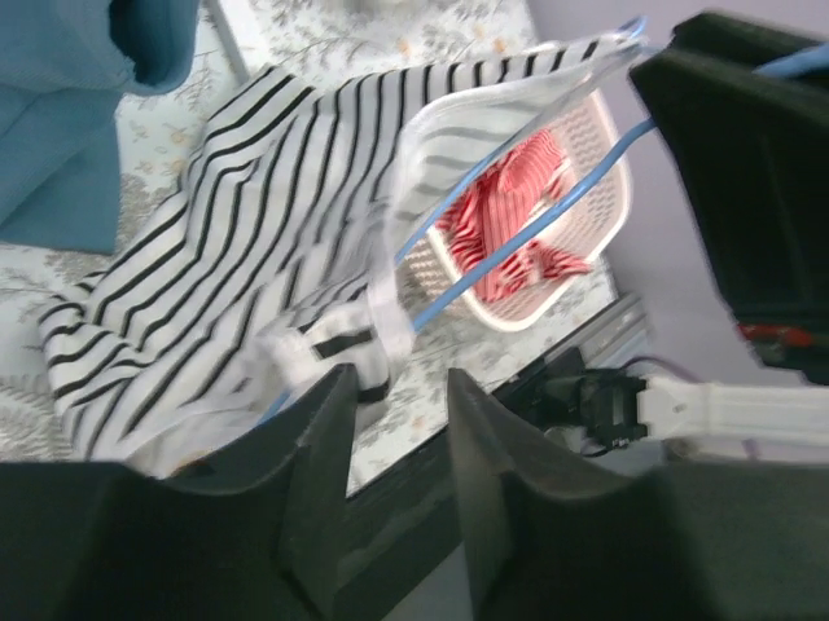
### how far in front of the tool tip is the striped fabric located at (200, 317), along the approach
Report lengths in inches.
5.9 inches

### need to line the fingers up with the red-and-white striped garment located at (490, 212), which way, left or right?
right

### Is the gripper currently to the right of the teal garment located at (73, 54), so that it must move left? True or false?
true

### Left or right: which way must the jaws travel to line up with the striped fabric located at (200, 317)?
left

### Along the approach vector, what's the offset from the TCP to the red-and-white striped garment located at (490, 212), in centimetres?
34.8 centimetres

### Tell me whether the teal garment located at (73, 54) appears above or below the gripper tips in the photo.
above

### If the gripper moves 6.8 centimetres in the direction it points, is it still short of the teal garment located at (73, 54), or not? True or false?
true

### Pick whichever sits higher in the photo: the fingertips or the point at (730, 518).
the fingertips

